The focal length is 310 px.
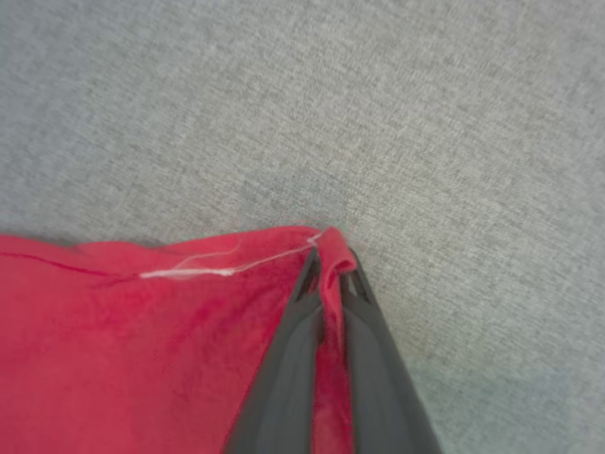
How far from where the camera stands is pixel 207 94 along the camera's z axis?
0.102 m

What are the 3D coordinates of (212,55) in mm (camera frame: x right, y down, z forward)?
(-30, -56, 102)

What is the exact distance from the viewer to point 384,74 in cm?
9.9

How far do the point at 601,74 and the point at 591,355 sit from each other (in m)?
0.096

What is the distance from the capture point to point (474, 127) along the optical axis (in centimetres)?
9.8

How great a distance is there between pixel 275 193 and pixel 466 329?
76mm

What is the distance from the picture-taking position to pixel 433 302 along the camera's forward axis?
98 millimetres

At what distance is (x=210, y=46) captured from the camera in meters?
0.102

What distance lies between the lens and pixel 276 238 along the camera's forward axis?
0.097 meters

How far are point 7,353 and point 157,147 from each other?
0.268 feet

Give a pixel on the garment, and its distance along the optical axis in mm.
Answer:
[106, 341], 99 mm

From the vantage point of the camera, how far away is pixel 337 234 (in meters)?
0.096

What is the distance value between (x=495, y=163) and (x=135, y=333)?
12.6 cm

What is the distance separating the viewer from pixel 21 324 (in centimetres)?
9.9

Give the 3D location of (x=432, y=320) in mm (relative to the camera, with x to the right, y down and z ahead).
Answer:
(42, 30, 98)
